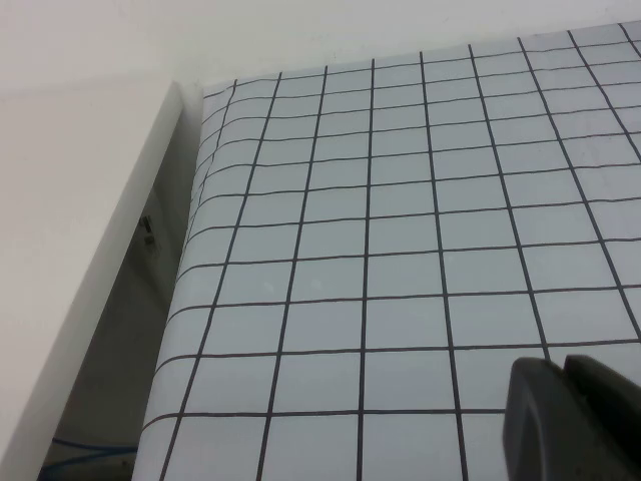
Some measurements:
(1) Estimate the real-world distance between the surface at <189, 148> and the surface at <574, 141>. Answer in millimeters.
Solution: 412
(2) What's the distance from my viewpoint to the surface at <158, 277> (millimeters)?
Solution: 685
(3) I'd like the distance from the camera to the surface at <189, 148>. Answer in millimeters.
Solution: 692
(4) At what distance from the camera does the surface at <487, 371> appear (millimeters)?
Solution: 312
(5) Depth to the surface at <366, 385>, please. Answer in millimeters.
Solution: 317
